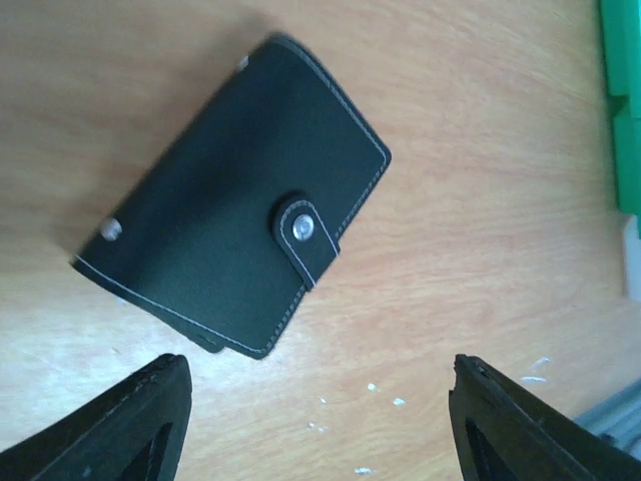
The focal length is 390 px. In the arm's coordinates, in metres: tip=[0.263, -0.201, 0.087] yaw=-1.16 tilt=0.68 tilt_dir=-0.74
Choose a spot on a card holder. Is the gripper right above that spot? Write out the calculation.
Card holder: pixel (230, 229)
Spot straight below the gripper: (225, 305)
Gap right in the image ≈ 0.003 m
Gap up in the image ≈ 0.028 m
Image right, in the arm's axes = (cos(yaw), sin(yaw)) = (cos(-1.16), sin(-1.16)) = (0.399, -0.917)
Image up, in the arm's axes = (-sin(yaw), cos(yaw)) = (0.917, 0.399)
Move = gap right · image right + gap up · image up = 0.003 · (0.399, -0.917) + 0.028 · (0.917, 0.399) = (0.027, 0.008) m
Target = tip + move = (0.263, -0.201) + (0.027, 0.008) = (0.290, -0.193) m
Length of the move = √(0.027² + 0.008²) = 0.028 m
Lined up (within 0.02 m)? 0.028 ≥ 0.02, so no
